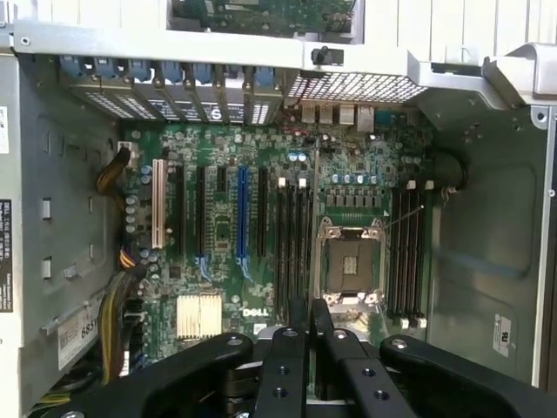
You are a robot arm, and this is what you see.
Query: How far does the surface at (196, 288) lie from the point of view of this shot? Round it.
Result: 0.35 meters.
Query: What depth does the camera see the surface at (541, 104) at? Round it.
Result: 0.22 meters.
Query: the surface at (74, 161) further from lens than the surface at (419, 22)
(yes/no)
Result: No.
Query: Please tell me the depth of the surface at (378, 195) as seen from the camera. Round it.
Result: 0.37 meters.
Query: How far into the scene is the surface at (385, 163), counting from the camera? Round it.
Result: 0.36 meters.
